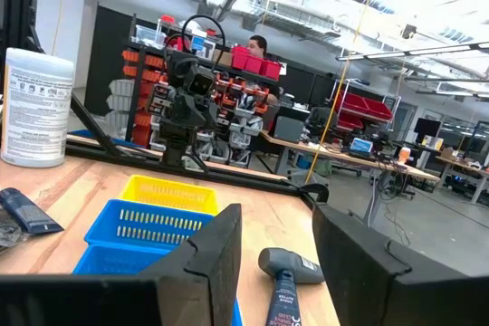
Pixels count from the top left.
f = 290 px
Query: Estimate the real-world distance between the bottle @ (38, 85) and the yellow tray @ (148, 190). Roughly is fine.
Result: 28 cm
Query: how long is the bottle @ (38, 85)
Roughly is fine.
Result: 22 cm
